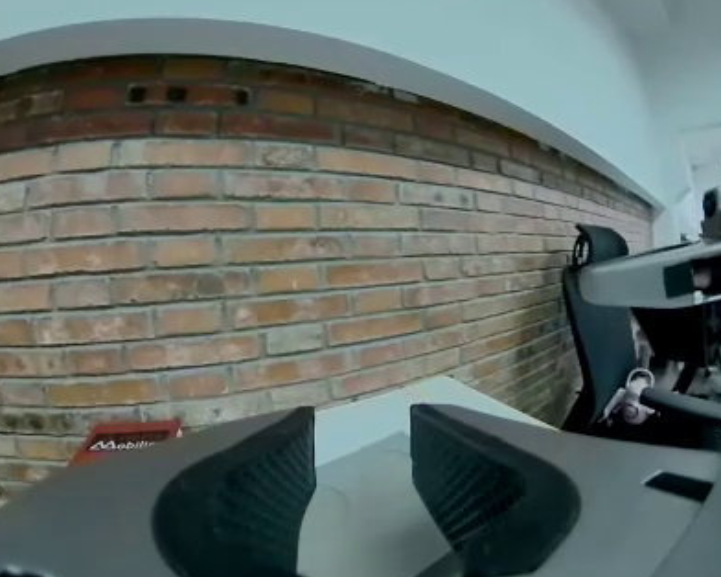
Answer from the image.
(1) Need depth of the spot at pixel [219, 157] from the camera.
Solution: 0.419 metres from the camera.
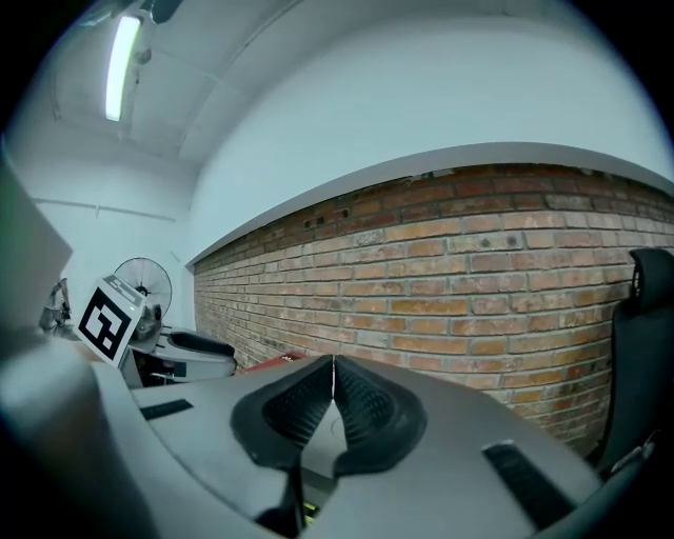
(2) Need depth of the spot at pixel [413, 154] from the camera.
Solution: 0.321 metres from the camera.
